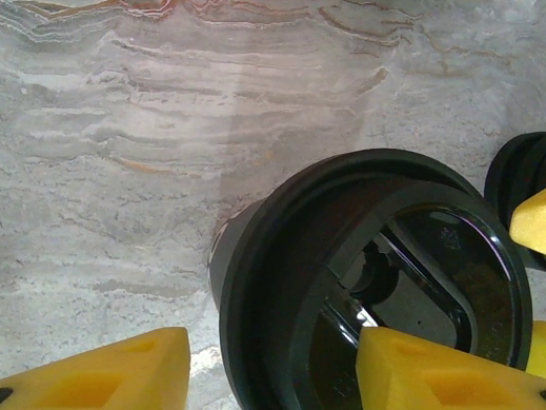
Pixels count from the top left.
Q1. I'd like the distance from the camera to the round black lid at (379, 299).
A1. Roughly 3.8 inches

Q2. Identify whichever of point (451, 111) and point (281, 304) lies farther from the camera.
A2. Point (451, 111)

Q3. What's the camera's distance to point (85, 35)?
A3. Roughly 7.3 inches

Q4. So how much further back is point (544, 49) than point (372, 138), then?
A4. Roughly 1.7 inches

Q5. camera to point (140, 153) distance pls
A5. Roughly 7.7 inches

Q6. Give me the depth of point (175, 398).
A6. Roughly 3.3 inches

